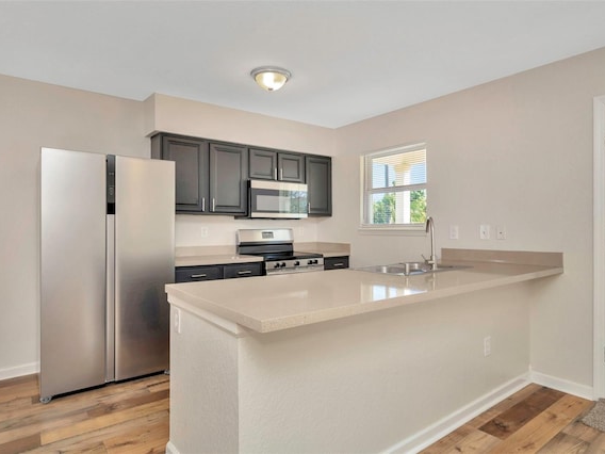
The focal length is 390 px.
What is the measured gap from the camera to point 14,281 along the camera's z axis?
10.4ft

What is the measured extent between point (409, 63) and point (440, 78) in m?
0.43

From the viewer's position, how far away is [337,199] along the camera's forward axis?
4788mm

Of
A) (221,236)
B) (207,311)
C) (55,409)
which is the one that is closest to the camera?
(207,311)

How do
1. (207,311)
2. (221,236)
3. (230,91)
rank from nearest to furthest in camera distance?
(207,311) < (230,91) < (221,236)

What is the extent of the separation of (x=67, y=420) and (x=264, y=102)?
9.90 feet

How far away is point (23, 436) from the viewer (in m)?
2.25

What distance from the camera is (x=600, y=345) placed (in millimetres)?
2645

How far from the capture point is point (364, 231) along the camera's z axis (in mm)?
4369

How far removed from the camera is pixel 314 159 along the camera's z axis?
4.70 meters

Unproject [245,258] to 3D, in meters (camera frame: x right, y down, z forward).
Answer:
(-0.56, 0.31, 3.80)

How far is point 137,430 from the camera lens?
7.52ft

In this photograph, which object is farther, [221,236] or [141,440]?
[221,236]

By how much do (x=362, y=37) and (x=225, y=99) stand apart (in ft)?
5.45

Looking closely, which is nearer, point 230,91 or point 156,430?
point 156,430

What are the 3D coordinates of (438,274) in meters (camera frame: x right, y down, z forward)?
(0.85, 0.30, 2.41)

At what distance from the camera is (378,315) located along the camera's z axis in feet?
6.25

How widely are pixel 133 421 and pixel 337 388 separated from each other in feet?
4.73

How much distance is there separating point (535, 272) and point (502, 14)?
1.60 meters

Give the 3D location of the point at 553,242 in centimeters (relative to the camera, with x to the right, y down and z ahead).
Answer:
(185, 11, 284)

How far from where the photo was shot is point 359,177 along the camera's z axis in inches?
177

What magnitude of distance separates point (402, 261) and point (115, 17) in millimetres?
3109

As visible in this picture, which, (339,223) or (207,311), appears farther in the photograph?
(339,223)
